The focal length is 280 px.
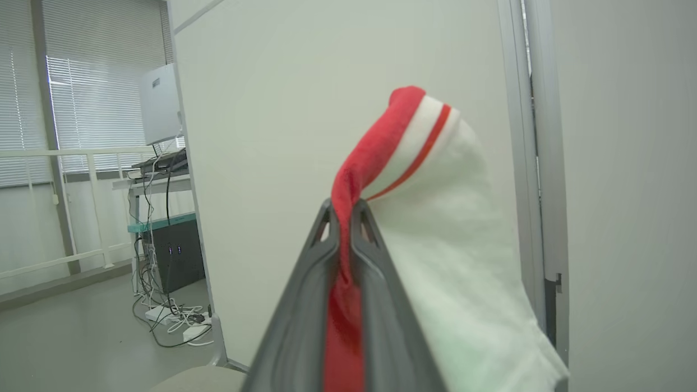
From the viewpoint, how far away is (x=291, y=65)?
0.670 metres

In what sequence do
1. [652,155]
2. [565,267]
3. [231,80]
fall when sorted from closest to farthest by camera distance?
[652,155] < [565,267] < [231,80]

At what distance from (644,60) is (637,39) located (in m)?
0.033

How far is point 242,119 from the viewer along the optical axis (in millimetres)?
780

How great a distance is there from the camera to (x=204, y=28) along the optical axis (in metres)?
0.798

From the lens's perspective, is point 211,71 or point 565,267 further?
point 211,71

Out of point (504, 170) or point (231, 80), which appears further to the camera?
point (231, 80)

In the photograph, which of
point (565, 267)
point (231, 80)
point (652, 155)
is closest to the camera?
point (652, 155)

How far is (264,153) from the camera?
761 mm

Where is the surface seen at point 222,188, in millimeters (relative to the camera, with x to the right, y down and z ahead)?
(-405, -26, 882)

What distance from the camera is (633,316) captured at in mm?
418

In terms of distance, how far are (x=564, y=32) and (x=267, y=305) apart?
3.166 feet

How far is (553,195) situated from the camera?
45.8 centimetres

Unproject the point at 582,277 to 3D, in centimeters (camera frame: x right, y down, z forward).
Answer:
(39.4, 13.8, 45.2)

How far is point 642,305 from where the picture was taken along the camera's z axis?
0.411 m

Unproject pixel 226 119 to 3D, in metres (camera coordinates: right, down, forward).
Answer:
(-0.363, -0.228, 0.811)

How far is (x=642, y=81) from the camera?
37.8 cm

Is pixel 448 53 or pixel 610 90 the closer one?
pixel 610 90

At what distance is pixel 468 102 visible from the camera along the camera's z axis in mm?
499

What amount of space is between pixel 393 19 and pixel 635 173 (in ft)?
1.612

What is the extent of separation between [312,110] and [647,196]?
63.8cm

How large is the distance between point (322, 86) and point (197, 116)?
0.490m

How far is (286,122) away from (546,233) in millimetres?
611
